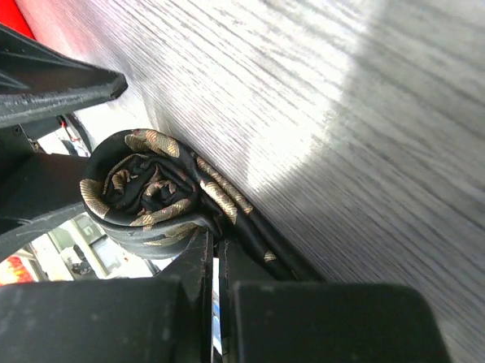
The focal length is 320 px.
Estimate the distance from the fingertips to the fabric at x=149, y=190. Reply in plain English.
The fabric at x=149, y=190 is located 39 mm from the end effector's fingertips.
